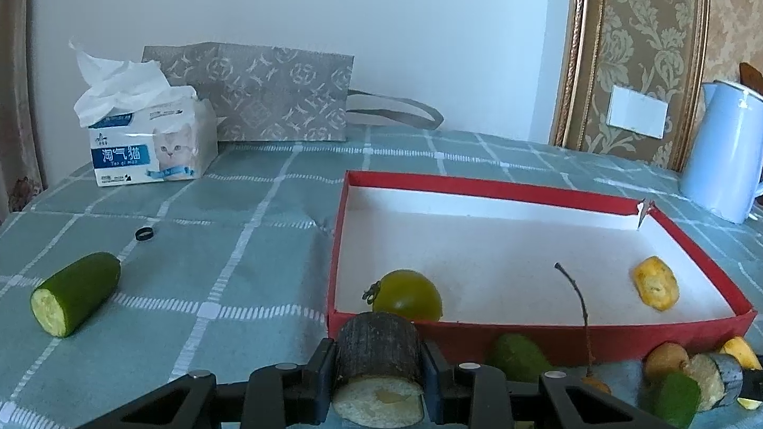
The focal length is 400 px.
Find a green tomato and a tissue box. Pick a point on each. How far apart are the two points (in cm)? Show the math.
Green tomato: at (408, 295), depth ≈ 19.3 cm
Tissue box: at (152, 148), depth ≈ 34.3 cm
Offset in the image plane ≈ 27.4 cm
Depth offset = 34.3 - 19.3 = 15.0 cm
Total distance = √(offset in the image plane² + depth offset²) = √(27.4² + 15.0²) = 31.2 cm
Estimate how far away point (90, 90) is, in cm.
31.3
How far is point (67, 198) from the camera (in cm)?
31.8
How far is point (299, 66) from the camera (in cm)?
45.2
